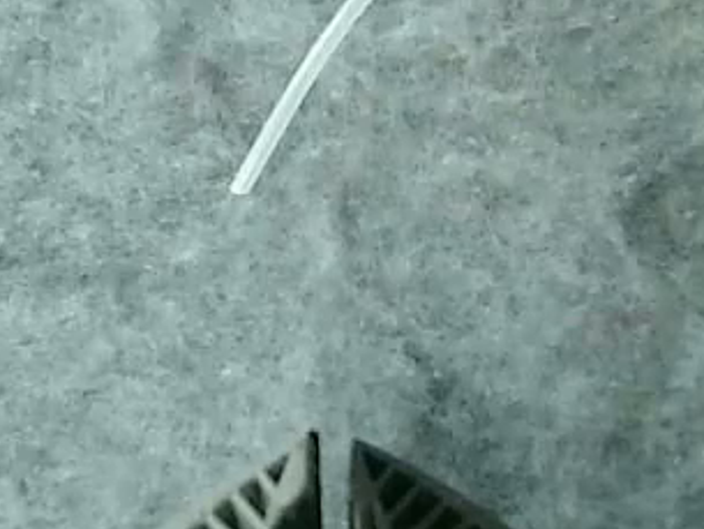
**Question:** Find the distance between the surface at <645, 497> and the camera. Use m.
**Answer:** 0.150

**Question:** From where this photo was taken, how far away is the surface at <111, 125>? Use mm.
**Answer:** 179

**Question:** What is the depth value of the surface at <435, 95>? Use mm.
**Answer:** 173

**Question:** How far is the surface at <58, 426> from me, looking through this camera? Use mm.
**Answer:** 166

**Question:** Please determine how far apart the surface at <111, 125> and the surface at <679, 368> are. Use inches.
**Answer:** 4.0

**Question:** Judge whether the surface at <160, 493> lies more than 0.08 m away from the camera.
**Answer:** Yes

